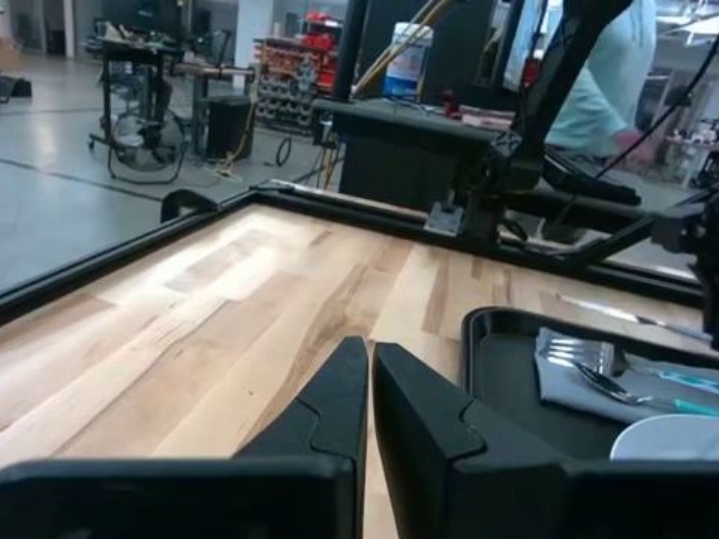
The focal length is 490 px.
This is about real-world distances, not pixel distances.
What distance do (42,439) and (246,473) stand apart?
0.970ft

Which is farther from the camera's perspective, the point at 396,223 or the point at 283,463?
the point at 396,223

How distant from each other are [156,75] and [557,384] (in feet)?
12.807

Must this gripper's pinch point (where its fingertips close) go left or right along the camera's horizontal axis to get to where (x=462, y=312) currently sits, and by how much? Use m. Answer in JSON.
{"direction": "right", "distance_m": 0.111}

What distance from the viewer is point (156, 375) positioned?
34.3 centimetres

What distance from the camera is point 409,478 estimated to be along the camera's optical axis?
0.076 metres

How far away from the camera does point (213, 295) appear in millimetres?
476

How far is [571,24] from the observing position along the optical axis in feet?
1.922

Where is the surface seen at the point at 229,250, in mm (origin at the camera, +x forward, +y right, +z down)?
(588, -160, -23)

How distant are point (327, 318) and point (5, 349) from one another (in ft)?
0.882

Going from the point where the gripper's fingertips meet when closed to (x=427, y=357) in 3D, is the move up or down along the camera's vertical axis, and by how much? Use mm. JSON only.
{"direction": "down", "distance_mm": 60}

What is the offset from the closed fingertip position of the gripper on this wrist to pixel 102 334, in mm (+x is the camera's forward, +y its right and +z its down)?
(264, -208, 32)

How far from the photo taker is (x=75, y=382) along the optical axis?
31.0cm

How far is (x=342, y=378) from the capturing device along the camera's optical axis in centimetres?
8.3

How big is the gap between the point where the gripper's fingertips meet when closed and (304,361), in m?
0.305

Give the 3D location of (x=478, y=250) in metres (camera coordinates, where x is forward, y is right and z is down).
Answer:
(0.747, 0.178, -0.028)

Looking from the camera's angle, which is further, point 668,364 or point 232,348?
point 668,364

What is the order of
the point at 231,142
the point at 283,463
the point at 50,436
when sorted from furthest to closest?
the point at 231,142, the point at 50,436, the point at 283,463

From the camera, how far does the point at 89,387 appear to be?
30.8cm

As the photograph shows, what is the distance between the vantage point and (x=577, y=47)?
59.2cm

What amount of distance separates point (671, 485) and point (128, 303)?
1.506 feet

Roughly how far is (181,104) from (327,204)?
156.48 inches

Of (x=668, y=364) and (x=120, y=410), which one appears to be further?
(x=668, y=364)

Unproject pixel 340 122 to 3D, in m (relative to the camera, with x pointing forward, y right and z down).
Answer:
(1.252, -0.050, -0.380)

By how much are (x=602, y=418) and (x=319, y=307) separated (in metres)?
0.270

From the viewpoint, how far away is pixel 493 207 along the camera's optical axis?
0.746 meters

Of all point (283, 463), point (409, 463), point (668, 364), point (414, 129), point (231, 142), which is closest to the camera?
point (283, 463)
